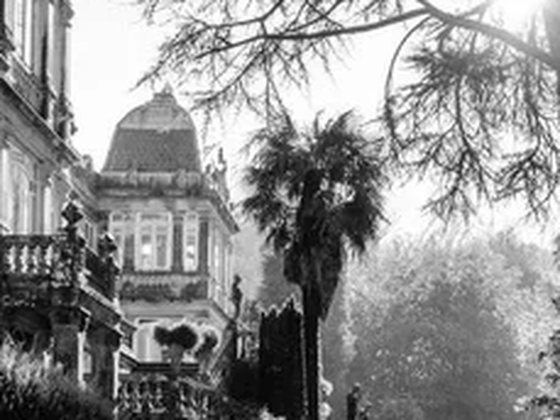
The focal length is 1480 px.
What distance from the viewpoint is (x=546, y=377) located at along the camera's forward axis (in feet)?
111

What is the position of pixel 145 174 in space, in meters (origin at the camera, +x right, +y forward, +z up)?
(-5.27, 58.20, 1.39)

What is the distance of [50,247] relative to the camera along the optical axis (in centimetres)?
3012

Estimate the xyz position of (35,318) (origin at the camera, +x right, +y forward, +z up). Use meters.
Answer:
(-4.91, 29.79, -2.19)

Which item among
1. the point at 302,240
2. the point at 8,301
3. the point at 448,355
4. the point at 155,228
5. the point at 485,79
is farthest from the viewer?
the point at 448,355

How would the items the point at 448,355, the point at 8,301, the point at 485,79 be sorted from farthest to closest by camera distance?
1. the point at 448,355
2. the point at 8,301
3. the point at 485,79

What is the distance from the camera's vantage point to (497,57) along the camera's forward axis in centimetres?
2404

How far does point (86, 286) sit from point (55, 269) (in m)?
1.11

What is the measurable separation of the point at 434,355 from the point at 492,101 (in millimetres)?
52400

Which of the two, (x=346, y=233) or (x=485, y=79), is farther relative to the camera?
(x=346, y=233)

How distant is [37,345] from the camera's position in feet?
97.6

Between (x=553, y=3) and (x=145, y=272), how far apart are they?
121 ft

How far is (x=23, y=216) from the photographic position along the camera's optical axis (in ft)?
110

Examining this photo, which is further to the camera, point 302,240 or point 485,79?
point 302,240

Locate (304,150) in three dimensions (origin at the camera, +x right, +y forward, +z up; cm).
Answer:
(64, 3866, 156)

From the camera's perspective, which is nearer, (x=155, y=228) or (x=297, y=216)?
(x=297, y=216)

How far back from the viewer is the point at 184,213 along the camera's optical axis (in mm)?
58074

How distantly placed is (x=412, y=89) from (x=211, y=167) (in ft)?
117

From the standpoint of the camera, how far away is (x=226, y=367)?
127ft

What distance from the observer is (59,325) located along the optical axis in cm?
2966

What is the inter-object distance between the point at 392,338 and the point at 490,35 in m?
56.8

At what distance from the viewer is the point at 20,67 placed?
32.1m

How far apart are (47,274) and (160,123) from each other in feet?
106
